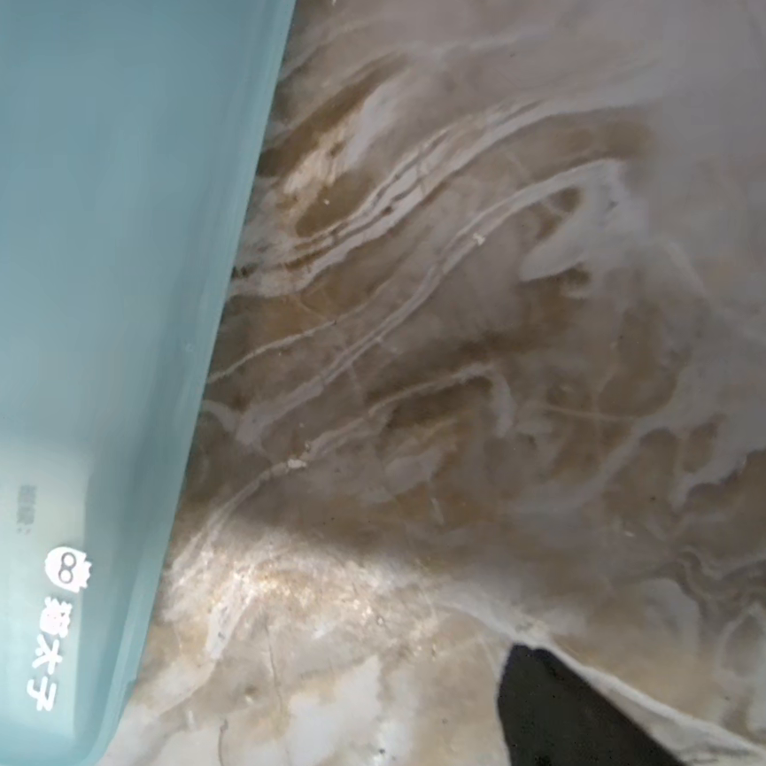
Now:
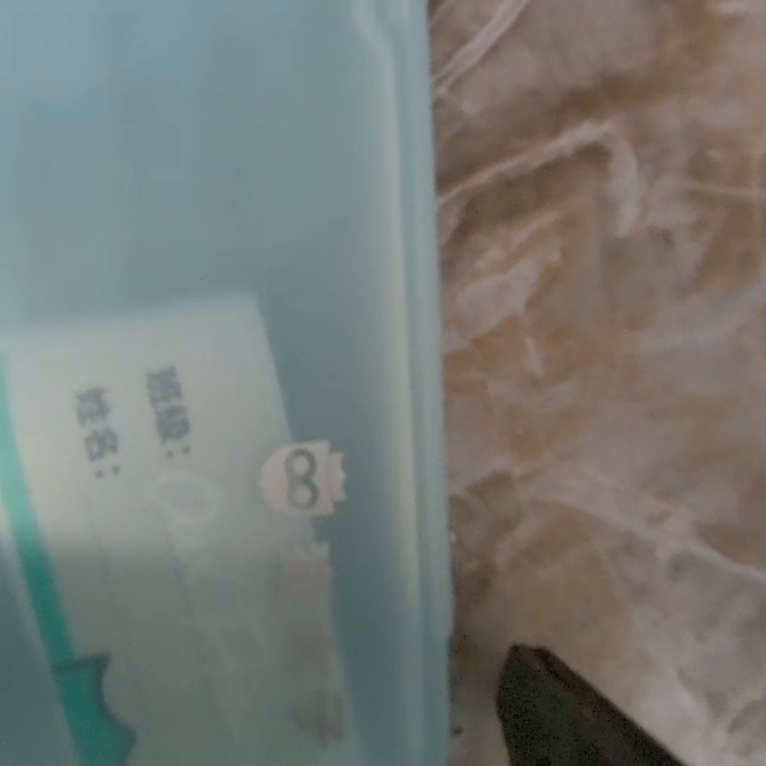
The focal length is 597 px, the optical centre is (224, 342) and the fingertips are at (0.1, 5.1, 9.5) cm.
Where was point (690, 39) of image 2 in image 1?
[548, 313]
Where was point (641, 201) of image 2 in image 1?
[513, 415]
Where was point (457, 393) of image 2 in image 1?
[384, 528]
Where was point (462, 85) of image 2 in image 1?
[391, 336]
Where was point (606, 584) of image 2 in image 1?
[487, 667]
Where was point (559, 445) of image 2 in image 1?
[454, 570]
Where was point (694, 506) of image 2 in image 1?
[551, 621]
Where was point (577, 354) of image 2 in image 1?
[467, 511]
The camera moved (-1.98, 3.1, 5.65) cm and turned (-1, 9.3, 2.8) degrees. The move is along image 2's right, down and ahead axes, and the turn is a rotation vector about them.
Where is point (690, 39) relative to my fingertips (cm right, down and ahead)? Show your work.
Same point in image 1: (548, 313)
Lens distortion: small
Corrected for the turn = (548, 313) rotated by (1, -9.3, -2.8) degrees = (430, 292)
Shift in x = 430 - 690 = -260 px
Pixels from centre = 430 - 224 = 206 px
Depth = (focal length * move right - pixels from centre * move ahead) / shift = (597 * (-1.98) - 206 * 5.65) / (-260) = (-1182.06 - 1163.9) / (-260) = -2345.96 / (-260) = 9.0 cm
Right of the camera: about 7.0 cm
Down from the camera: about -4.3 cm
From the fingertips = (right, down, depth) - fingertips = (7.0, -4.3, 9.0) - (0.1, 5.1, 9.5) = (6.9, -9.4, -0.5) cm
Between the fingers? no
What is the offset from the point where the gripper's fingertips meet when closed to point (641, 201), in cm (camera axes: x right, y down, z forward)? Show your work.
Same point in image 1: (513, 415)
Lens distortion: small
Corrected for the turn = (513, 415) rotated by (1, -9.3, -2.8) degrees = (404, 389)
Shift in x = 404 - 641 = -237 px
Pixels from centre = 404 - 224 = 180 px
Depth = (focal length * move right - pixels from centre * move ahead) / shift = (597 * (-1.98) - 180 * 5.65) / (-237) = (-1182.06 - 1017) / (-237) = -2199.06 / (-237) = 9.3 cm
Right of the camera = (x - centre x) * depth / focal length = (641 - 224) * 9.3 / 597 = 6.5 cm
Down from the camera = (y - centre y) * depth / focal length = (201 - 342) * 9.3 / 597 = -2.2 cm
From the fingertips = (right, down, depth) - fingertips = (6.5, -2.2, 9.3) - (0.1, 5.1, 9.5) = (6.4, -7.3, -0.2) cm
Between the fingers? no
